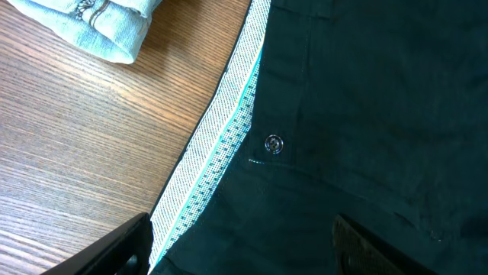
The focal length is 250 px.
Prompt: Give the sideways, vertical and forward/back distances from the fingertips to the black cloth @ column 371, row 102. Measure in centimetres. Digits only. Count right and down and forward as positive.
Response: [11.3, -0.4, 13.9]

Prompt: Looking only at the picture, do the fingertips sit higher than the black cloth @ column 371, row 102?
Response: no

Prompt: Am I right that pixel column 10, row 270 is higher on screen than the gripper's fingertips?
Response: no

